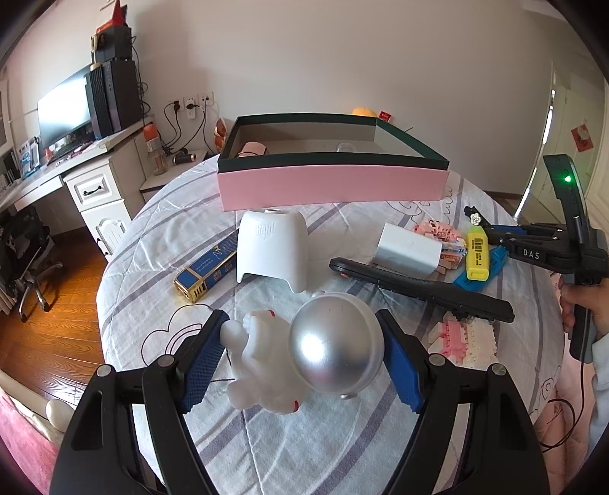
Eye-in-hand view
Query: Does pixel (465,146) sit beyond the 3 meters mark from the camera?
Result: no
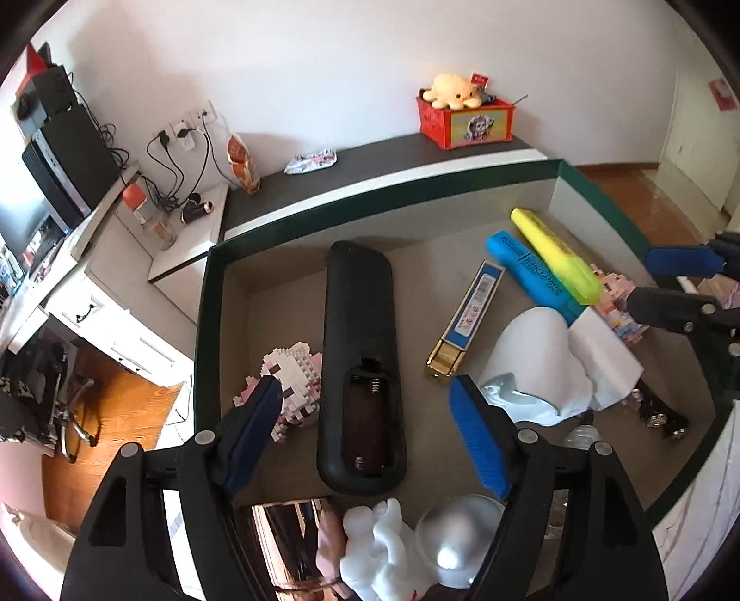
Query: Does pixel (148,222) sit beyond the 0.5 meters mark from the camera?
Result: yes
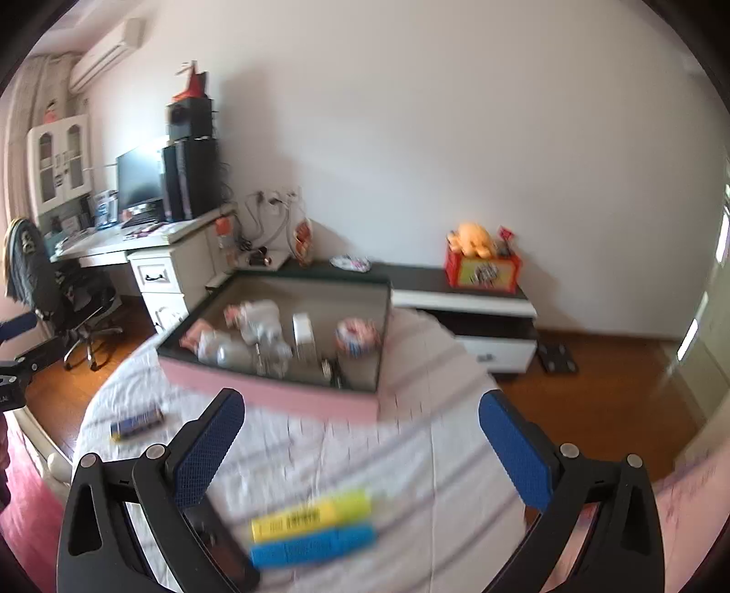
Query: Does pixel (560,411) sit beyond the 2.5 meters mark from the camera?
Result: no
